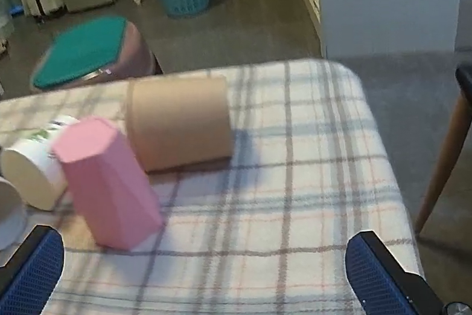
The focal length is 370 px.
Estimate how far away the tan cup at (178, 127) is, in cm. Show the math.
Physical span ~ 7.6 cm
Edge pixels: (173, 78), (183, 165)
Span in the image = sqrt((183 - 173)**2 + (165 - 78)**2) = 88 px
Depth = focal length * physical span / span in the image = 370 * 7.6 / 88 = 32.0 cm
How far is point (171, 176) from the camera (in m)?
0.34
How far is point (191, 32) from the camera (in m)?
1.91
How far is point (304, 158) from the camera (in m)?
0.33
